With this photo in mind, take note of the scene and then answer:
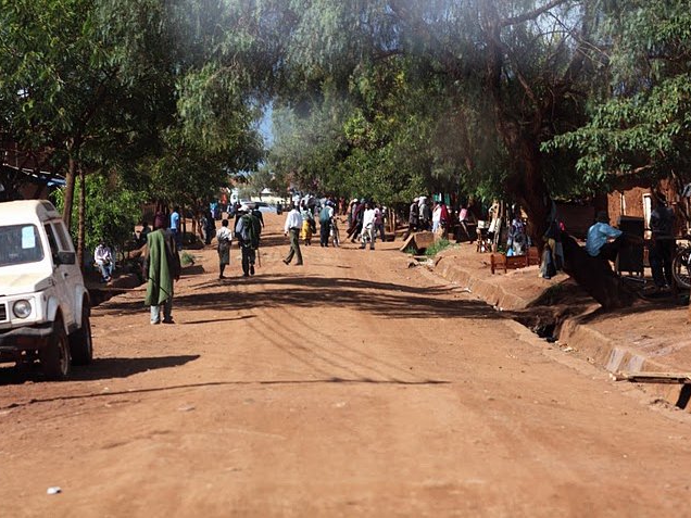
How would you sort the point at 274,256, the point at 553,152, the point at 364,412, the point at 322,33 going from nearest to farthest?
the point at 364,412
the point at 322,33
the point at 553,152
the point at 274,256

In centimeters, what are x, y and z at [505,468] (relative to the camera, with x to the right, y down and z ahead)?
(111, 145, 767)

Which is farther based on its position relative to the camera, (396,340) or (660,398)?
(396,340)

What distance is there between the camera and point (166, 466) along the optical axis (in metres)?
7.54

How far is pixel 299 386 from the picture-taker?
1181cm

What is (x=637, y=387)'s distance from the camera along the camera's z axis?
13.8m

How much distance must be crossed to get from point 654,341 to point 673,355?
1.33 m

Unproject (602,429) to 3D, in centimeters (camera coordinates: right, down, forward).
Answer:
(233, 155, 1007)

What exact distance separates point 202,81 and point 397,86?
4816 mm

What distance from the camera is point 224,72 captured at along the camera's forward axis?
2054 cm

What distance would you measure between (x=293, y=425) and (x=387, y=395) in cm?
202

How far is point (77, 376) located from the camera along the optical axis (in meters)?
13.5

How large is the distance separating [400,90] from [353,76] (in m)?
3.03

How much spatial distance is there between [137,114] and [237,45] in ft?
14.6

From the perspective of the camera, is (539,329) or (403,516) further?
(539,329)

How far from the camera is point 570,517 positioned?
21.1ft

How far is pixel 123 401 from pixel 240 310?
10689mm

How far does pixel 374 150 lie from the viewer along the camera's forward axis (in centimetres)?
5881

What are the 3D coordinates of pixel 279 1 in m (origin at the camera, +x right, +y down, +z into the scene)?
(-1.18, -4.62, 19.99)

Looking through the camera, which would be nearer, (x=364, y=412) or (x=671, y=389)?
(x=364, y=412)

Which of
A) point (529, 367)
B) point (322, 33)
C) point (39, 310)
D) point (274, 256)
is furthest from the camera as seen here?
point (274, 256)

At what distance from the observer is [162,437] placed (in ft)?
28.6

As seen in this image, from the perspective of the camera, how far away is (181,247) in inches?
2079
